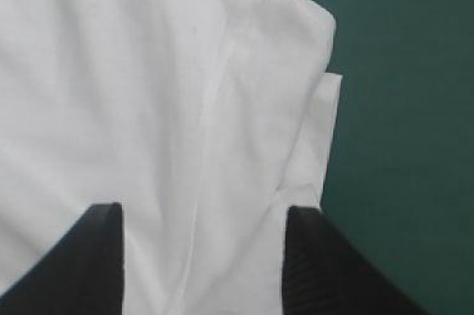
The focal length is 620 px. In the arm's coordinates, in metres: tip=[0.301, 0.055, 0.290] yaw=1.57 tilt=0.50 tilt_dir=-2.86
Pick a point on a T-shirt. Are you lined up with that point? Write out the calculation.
T-shirt: pixel (44, 30)
Spot straight below the gripper: (255, 193)
Gap right in the image ≈ -0.117 m
Gap up in the image ≈ 0.087 m
Image right, in the arm's axes = (cos(yaw), sin(yaw)) = (cos(1.57), sin(1.57)) = (0.001, 1.000)
Image up, in the arm's axes = (-sin(yaw), cos(yaw)) = (-1.000, 0.001)
Move = gap right × image right + gap up × image up = -0.117 × (0.001, 1.000) + 0.087 × (-1.000, 0.001) = (-0.087, -0.117) m
Target = tip + move = (0.301, 0.055) + (-0.087, -0.117) = (0.214, -0.062) m
Length of the move = √((-0.087)² + (-0.117)²) = 0.146 m
Lined up (within 0.02 m)? 0.146 ≥ 0.02, so no
